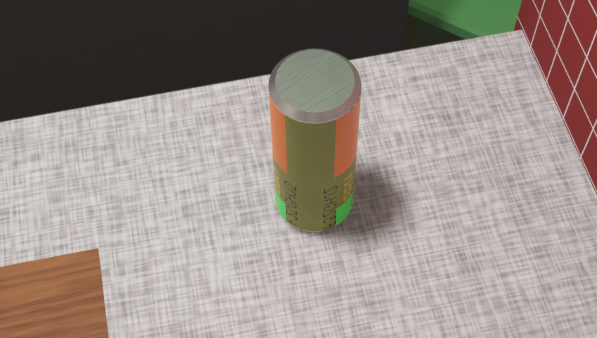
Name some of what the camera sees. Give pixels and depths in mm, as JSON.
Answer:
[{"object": "can", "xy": [314, 137], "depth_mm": 537}]

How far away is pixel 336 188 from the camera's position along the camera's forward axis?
0.59 meters

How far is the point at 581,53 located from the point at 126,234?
327 mm

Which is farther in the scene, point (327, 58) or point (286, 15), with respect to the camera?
point (286, 15)

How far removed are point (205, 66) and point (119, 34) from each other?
124mm

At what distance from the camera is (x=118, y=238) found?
63.4 cm

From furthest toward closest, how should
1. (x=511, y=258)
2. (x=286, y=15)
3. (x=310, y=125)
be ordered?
(x=286, y=15), (x=511, y=258), (x=310, y=125)

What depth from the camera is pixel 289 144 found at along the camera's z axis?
1.807ft

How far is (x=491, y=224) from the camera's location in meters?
0.64

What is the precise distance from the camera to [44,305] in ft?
1.99

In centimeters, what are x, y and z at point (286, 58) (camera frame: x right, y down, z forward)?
(-0.7, -6.3, 54.5)

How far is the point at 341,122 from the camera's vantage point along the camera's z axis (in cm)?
53.3

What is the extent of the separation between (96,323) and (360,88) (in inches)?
8.94

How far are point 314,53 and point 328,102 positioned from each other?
0.04m

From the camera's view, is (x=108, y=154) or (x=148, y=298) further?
(x=108, y=154)

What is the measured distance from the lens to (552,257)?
2.044ft

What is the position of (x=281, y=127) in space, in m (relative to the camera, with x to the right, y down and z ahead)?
(-0.010, -0.024, 0.543)

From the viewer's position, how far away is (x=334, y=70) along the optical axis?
1.769ft
